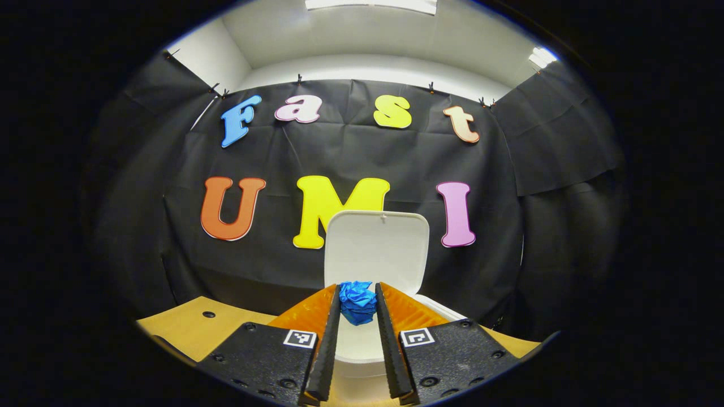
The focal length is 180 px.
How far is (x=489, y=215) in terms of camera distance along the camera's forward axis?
25.09 inches

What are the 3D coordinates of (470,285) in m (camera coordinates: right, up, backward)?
(0.460, -0.366, -0.583)

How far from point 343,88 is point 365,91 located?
11.9 centimetres

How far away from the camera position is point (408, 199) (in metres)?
0.681

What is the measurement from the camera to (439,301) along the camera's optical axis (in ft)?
1.967

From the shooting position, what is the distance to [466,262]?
2.024 ft

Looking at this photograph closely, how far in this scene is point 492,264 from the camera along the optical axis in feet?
1.881

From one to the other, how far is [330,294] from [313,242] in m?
0.492

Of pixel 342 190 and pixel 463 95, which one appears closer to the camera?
pixel 342 190

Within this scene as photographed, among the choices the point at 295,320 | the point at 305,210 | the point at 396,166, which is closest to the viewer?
the point at 295,320

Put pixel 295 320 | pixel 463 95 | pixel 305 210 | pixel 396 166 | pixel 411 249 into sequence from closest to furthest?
1. pixel 295 320
2. pixel 411 249
3. pixel 305 210
4. pixel 396 166
5. pixel 463 95

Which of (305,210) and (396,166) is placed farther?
(396,166)

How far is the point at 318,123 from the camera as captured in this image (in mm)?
703

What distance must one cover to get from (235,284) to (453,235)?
85.9cm

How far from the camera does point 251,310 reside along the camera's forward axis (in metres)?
0.473

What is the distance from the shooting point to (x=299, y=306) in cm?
9.8

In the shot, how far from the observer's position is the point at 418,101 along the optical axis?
2.613 ft

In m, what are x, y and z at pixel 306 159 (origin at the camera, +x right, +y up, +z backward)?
(-0.209, 0.214, -0.666)

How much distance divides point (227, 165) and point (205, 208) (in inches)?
9.16

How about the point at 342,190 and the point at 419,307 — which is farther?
the point at 342,190

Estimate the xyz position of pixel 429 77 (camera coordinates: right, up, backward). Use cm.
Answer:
(47.7, 101.9, -85.7)

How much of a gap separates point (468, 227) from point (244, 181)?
0.929m

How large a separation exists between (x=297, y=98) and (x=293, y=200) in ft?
2.028
